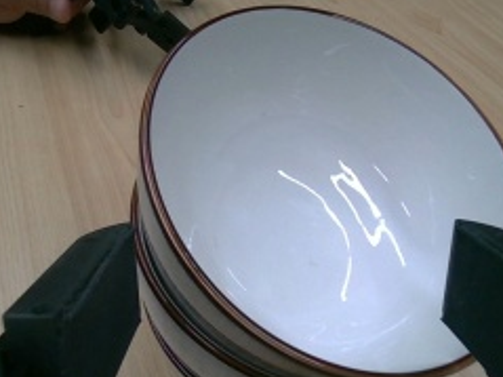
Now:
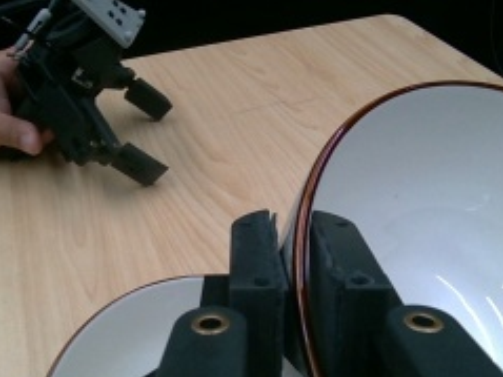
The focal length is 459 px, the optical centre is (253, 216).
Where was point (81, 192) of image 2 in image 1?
[112, 68]
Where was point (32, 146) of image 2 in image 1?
[62, 13]
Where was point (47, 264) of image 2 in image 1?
[84, 133]
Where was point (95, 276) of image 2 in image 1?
[137, 146]
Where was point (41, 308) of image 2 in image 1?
[82, 173]
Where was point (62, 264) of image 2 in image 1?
[100, 134]
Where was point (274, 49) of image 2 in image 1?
out of view
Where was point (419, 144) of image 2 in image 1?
out of view
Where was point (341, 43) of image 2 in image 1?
out of view
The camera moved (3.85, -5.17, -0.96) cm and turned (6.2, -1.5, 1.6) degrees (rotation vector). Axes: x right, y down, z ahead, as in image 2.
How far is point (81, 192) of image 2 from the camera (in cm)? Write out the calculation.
Same point in image 1: (112, 68)
Lens distortion: small
Corrected for the turn = (112, 68) rotated by (-6.2, 1.5, -1.6) degrees = (126, 126)
Shift in y = 126 - 192 = -66 px
Pixels from centre = 126 - 216 = -90 px
Depth = (focal length · move down - pixels from centre · move ahead) / shift = (459 · (-5.17) - (-90) · (-0.96)) / (-66) = (-2373.03 - 86.4) / (-66) = -2459.43 / (-66) = 37.3 cm
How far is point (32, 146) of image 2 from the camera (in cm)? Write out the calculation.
Same point in image 1: (62, 13)
Lens distortion: small
Corrected for the turn = (62, 13) rotated by (-6.2, 1.5, -1.6) degrees = (79, 76)
Shift in y = 76 - 146 = -70 px
Pixels from centre = 76 - 216 = -140 px
Depth = (focal length · move down - pixels from centre · move ahead) / shift = (459 · (-5.17) - (-140) · (-0.96)) / (-70) = (-2373.03 - 134.4) / (-70) = -2507.43 / (-70) = 35.8 cm
